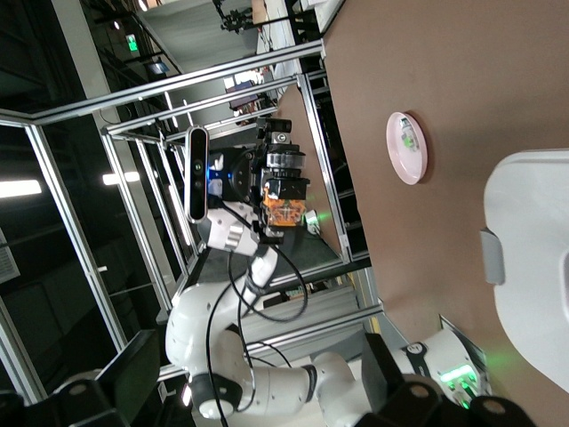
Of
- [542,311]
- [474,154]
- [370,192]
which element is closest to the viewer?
[542,311]

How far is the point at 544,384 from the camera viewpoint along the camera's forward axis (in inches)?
24.07

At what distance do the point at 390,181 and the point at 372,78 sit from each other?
307 mm

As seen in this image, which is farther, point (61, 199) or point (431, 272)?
point (61, 199)

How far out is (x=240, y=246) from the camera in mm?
505

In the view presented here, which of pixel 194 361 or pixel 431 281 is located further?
pixel 431 281

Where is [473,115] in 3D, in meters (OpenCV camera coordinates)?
(0.325, -0.174, 0.595)

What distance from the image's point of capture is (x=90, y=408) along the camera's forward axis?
97 mm

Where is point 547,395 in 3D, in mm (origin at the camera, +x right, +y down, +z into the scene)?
(467, 324, 613)

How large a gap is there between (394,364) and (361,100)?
3.573 feet

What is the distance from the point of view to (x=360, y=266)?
2194mm

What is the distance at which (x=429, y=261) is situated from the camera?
0.933 metres

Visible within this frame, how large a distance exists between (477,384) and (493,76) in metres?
0.712

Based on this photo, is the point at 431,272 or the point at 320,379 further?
the point at 431,272

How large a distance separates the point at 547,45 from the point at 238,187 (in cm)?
42.6

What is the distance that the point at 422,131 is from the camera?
780 millimetres

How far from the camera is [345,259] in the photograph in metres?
2.194

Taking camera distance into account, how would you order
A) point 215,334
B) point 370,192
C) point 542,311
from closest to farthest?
point 542,311
point 215,334
point 370,192

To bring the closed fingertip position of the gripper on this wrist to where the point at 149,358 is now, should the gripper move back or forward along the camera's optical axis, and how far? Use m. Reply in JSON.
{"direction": "back", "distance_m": 0.025}

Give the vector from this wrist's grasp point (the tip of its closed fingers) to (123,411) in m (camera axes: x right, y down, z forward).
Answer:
(-0.044, 0.006, -0.049)

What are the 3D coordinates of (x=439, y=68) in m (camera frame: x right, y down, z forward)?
(0.292, -0.279, 0.653)

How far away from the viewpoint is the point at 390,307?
144.2 cm

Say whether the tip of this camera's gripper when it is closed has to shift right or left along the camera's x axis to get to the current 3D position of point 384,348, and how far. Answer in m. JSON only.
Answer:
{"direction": "right", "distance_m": 0.048}

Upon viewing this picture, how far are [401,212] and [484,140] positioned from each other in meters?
0.467

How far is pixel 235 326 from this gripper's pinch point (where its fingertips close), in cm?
59.6

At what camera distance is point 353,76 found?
1119mm

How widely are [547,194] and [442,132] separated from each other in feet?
1.469
